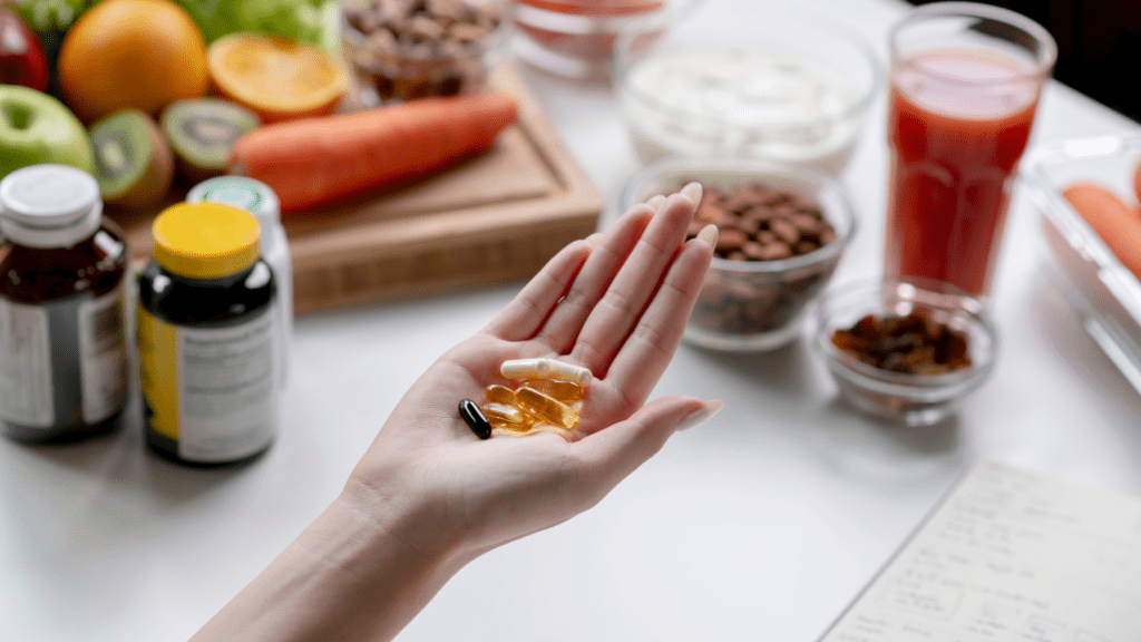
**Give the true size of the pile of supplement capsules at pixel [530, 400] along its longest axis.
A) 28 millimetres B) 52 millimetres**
B)

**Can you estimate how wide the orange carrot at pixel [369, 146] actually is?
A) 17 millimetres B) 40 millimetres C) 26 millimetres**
B)

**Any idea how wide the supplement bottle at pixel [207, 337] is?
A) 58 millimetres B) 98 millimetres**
A)

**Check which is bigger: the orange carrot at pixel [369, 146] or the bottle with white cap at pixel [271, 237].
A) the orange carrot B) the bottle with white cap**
A)

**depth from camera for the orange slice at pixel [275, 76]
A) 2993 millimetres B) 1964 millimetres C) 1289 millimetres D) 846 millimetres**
D)

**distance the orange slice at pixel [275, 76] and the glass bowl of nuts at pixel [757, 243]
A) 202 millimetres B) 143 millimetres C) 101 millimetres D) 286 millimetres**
D)

